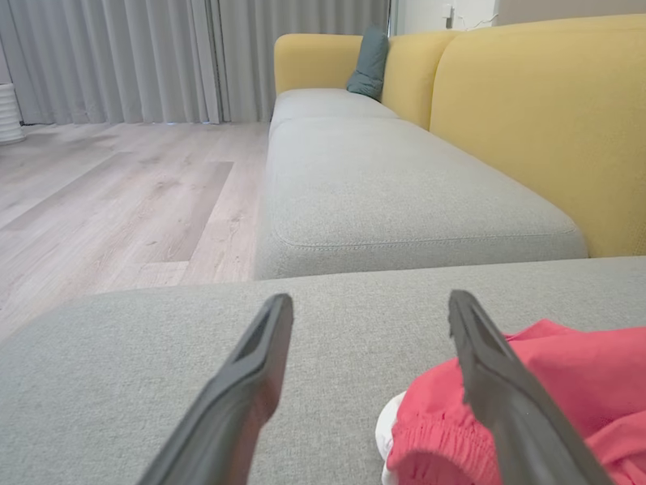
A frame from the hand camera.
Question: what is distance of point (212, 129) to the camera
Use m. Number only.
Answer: 3.37

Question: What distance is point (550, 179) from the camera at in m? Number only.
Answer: 0.79

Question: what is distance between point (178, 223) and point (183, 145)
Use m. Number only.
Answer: 1.43

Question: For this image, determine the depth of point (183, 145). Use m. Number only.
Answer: 2.81

